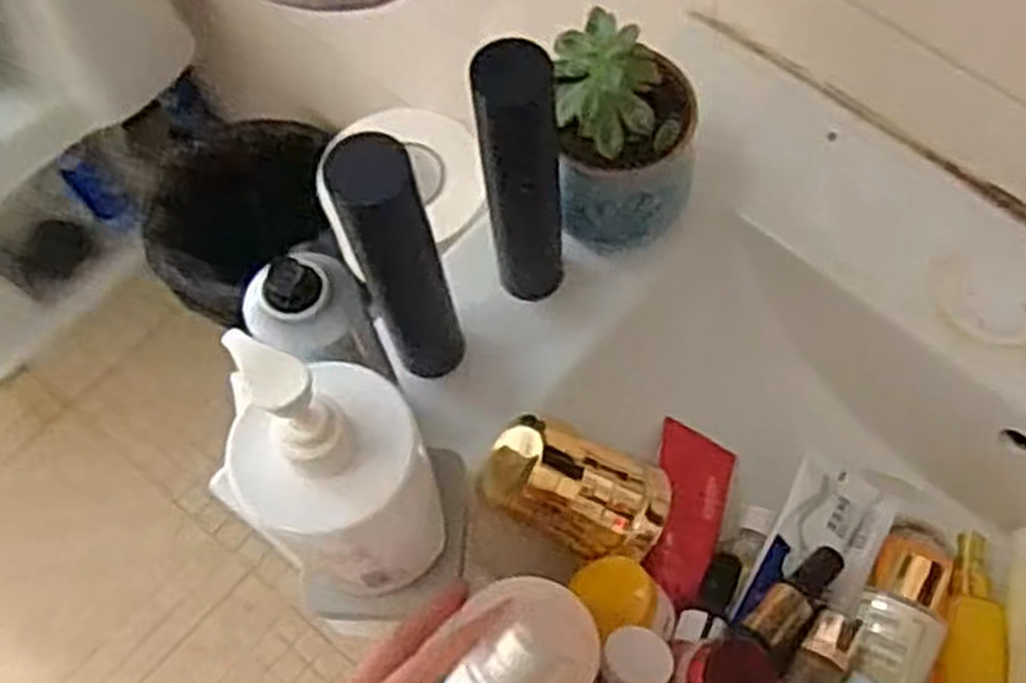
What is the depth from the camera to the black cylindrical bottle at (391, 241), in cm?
52.1
